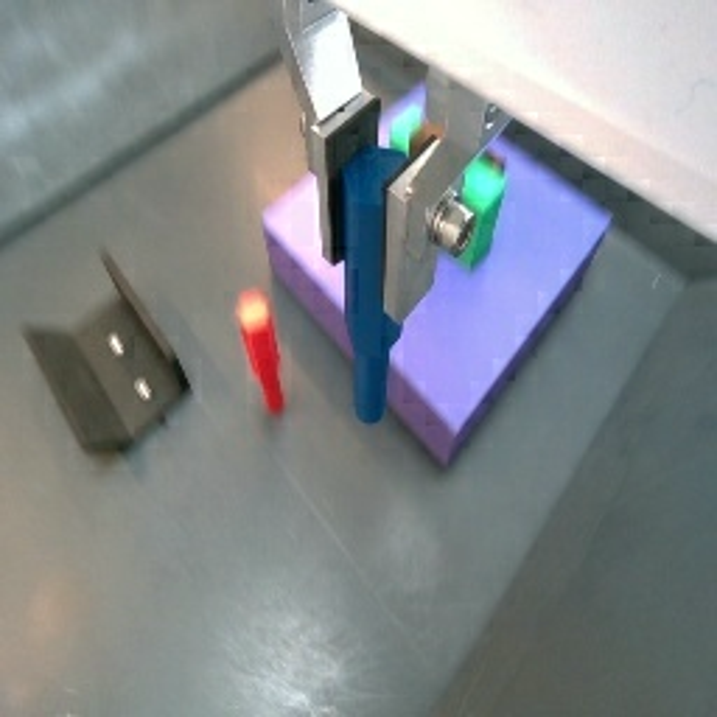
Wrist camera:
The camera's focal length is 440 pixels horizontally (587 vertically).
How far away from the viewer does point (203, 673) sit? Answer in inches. About 11.9 inches
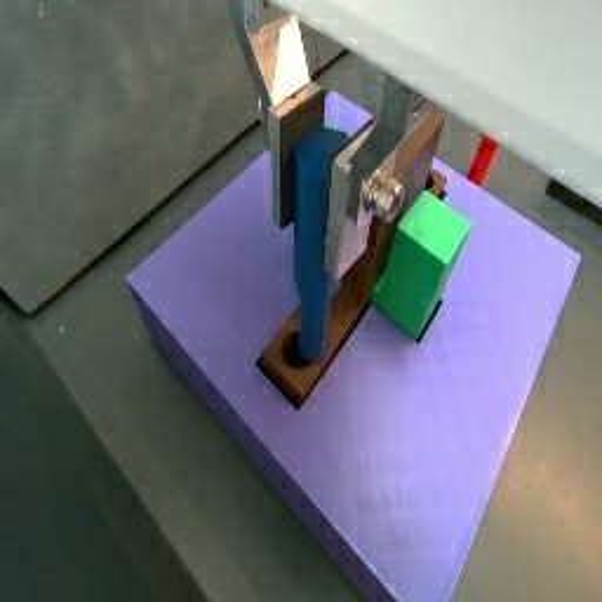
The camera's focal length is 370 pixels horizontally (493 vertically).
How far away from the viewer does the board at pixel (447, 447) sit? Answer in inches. About 7.9 inches
